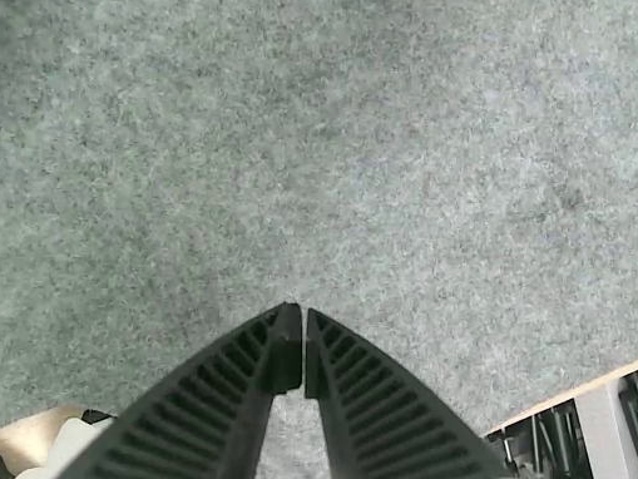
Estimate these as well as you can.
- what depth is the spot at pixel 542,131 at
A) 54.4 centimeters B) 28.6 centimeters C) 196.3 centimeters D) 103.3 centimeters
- B
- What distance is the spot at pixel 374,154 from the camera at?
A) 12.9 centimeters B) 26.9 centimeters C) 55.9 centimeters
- B
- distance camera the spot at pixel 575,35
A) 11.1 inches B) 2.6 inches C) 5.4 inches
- A
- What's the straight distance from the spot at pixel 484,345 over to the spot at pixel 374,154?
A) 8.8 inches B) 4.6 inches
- B
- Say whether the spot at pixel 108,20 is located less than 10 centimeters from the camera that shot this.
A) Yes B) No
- B
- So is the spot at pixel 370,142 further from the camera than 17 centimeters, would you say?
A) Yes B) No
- A
